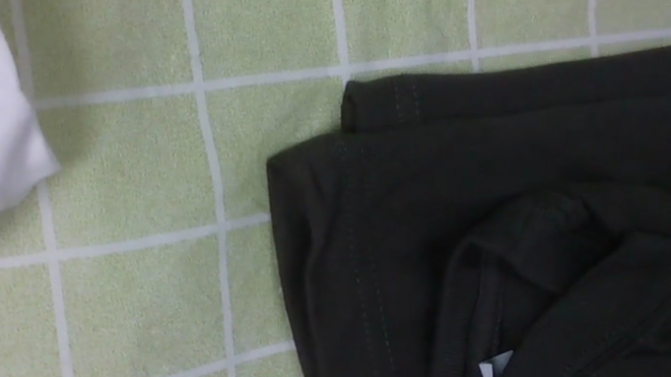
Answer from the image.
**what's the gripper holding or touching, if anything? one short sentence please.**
no gripper is visible, so i can't see it holding or touching anything.

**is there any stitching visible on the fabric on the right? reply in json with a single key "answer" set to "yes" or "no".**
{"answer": "yes"}

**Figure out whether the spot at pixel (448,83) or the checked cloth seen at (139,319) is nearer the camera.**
The checked cloth seen at (139,319)

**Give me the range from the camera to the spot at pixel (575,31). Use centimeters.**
30.2 cm

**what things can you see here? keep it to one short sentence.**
a dark piece of clothing or fabric, part of something white, and a light green cloth with white lines.

